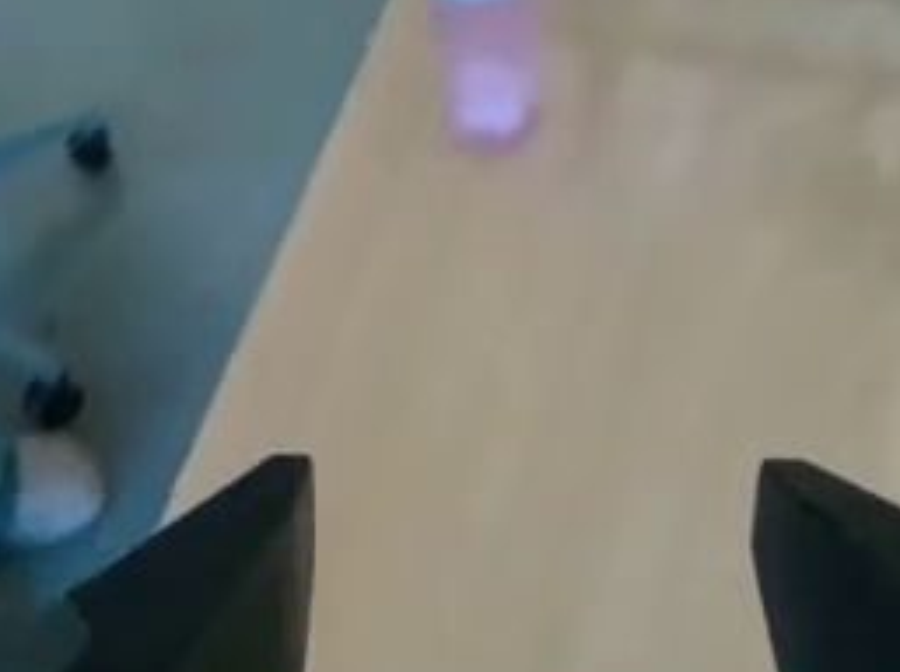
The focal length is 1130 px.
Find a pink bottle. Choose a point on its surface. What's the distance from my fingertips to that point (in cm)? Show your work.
Where the fingertips would meet: at (532, 518), depth ≈ 10.9 cm
Pink bottle: at (481, 5), depth ≈ 24.8 cm
Forward = object depth - fingertip depth = 24.8 - 10.9 = 13.9 cm
Right of the fingertips ≈ 0.2 cm
Down from the fingertips ≈ -9.0 cm
Total distance = √(forward² + right² + down²) = √(13.9² + 0.2² + (-9.0)²) = 16.6 cm
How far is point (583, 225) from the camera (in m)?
0.28
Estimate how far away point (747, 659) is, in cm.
21.8
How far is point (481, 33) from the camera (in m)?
0.26
